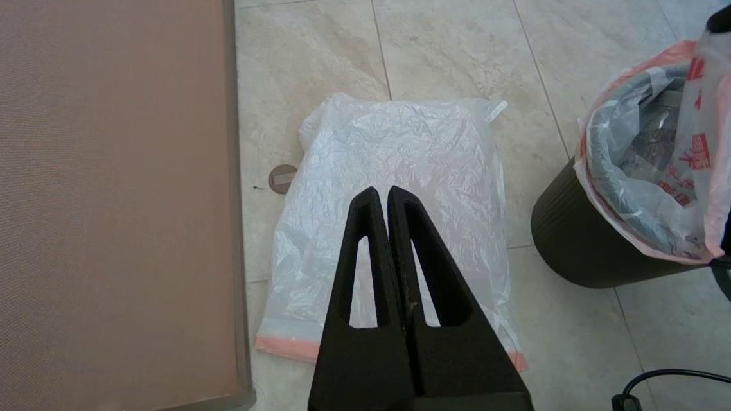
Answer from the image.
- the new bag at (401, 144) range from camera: 26.6 in
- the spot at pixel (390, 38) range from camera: 35.1 in
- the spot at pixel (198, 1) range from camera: 26.3 in
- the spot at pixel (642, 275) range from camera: 21.1 in
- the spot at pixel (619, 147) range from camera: 20.1 in
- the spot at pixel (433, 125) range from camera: 27.1 in
